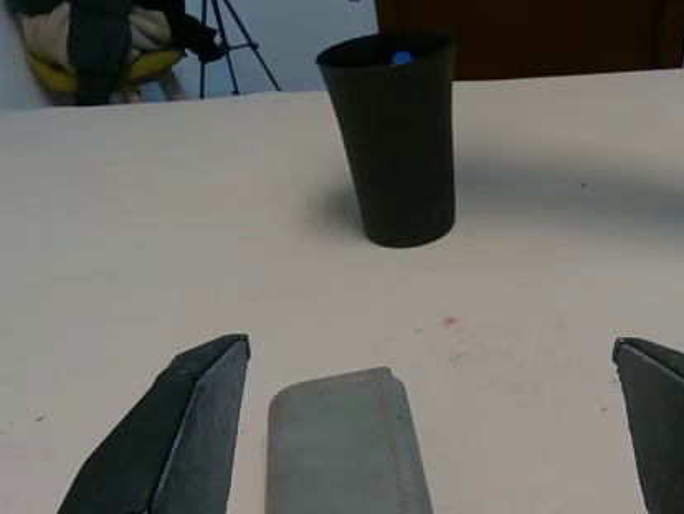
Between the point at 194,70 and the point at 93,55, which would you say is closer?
the point at 93,55

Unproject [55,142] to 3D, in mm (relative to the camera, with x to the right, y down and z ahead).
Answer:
(-329, -130, 765)

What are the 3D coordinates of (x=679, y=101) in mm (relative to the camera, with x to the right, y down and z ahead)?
(280, -128, 524)

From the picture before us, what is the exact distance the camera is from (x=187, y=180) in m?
0.58

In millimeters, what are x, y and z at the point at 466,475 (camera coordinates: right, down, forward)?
(49, 86, 246)

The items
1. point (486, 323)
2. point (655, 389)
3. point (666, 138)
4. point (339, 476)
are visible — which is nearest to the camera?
point (655, 389)

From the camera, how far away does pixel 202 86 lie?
7.490 feet

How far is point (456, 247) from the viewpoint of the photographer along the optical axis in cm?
39.8

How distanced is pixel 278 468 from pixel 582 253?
0.723 ft

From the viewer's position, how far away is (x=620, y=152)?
465 millimetres

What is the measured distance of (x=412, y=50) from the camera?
1.311 feet

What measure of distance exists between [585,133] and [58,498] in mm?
441

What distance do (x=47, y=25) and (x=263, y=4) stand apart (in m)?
0.88

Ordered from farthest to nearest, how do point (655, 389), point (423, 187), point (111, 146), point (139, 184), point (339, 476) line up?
point (111, 146) → point (139, 184) → point (423, 187) → point (339, 476) → point (655, 389)

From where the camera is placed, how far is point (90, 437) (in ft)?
1.02

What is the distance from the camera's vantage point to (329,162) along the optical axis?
555 millimetres

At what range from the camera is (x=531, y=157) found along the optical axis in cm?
48.6

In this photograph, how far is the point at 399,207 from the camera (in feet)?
1.29

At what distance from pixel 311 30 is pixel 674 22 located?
3.756ft

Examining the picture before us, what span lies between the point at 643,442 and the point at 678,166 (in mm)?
384

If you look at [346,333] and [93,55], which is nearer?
[346,333]

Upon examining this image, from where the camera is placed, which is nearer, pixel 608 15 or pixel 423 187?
pixel 423 187

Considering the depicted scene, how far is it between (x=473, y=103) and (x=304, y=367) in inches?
14.97
